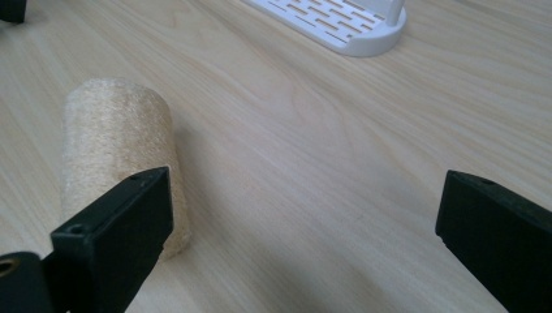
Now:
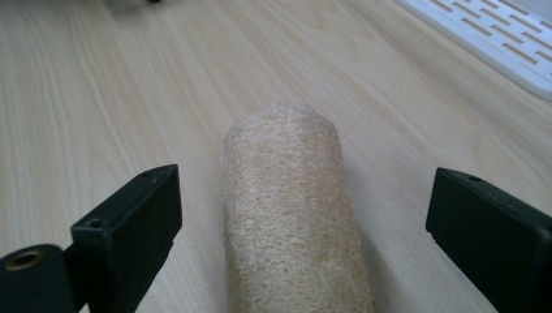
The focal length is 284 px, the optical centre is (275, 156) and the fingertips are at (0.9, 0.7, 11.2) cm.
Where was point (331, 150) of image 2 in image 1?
[145, 107]
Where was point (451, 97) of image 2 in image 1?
[276, 63]
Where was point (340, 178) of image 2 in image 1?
[163, 130]
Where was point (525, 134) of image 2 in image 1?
[328, 81]
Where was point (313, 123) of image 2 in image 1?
[125, 88]
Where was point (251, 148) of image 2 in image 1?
[73, 113]
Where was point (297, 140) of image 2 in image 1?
[108, 100]
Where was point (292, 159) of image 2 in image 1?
[102, 115]
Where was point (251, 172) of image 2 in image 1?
[72, 130]
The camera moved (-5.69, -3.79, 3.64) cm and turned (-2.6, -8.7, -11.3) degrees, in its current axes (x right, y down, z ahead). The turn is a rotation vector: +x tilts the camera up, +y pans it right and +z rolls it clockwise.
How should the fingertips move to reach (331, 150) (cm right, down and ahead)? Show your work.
In image 1: (145, 107)
Lens distortion: small
With the camera's turn undone = (145, 107) rotated by (2.6, 8.7, 11.3) degrees = (205, 77)
Shift in x = 205 - 331 = -126 px
Pixels from centre = 205 - 275 = -70 px
Depth = (focal length * move right - pixels from centre * move ahead) / shift = (284 * (-5.69) - (-70) * 3.64) / (-126) = (-1615.96 - (-254.8)) / (-126) = -1361.16 / (-126) = 10.8 cm
Right of the camera = (x - centre x) * depth / focal length = (331 - 275) * 10.8 / 284 = 2.1 cm
Down from the camera = (y - centre y) * depth / focal length = (150 - 156) * 10.8 / 284 = -0.2 cm
From the fingertips = (right, down, depth) - fingertips = (2.1, -0.2, 10.8) - (0.9, 0.7, 11.2) = (1.2, -0.9, -0.4) cm
If I closed now, would that point be between the fingertips? yes
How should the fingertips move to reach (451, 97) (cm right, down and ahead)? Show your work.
In image 1: (276, 63)
Lens distortion: small
With the camera's turn undone = (276, 63) rotated by (2.6, 8.7, 11.3) degrees = (340, 53)
Shift in x = 340 - 451 = -111 px
Pixels from centre = 340 - 275 = 65 px
Depth = (focal length * move right - pixels from centre * move ahead) / shift = (284 * (-5.69) - 65 * 3.64) / (-111) = (-1615.96 - 236.6) / (-111) = -1852.56 / (-111) = 16.7 cm
Right of the camera = (x - centre x) * depth / focal length = (451 - 275) * 16.7 / 284 = 10.3 cm
Down from the camera = (y - centre y) * depth / focal length = (97 - 156) * 16.7 / 284 = -3.5 cm
From the fingertips = (right, down, depth) - fingertips = (10.3, -3.5, 16.7) - (0.9, 0.7, 11.2) = (9.4, -4.2, 5.5) cm
If I closed now, would that point be between the fingertips? no
